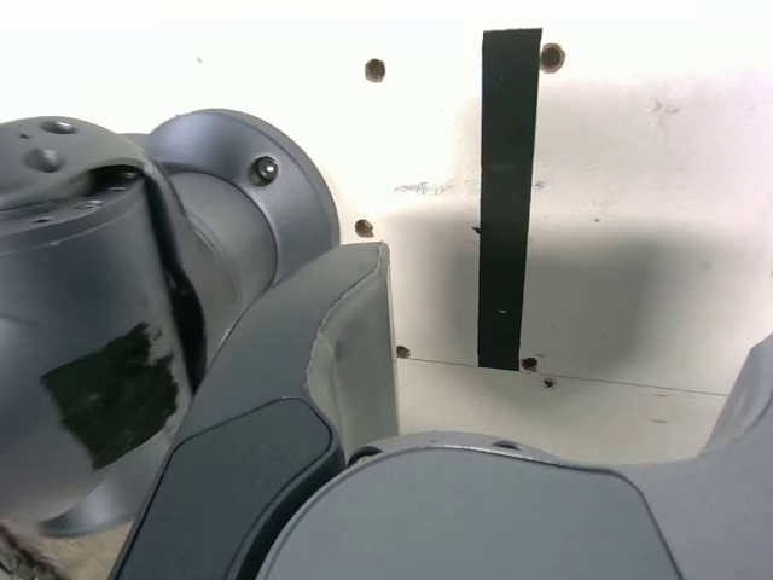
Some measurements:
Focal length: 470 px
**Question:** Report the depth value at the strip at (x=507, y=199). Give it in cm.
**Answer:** 19.2 centimeters

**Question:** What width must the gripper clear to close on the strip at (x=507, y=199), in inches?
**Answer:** 0.8 inches

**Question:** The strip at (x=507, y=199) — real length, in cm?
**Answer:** 14.8 centimeters

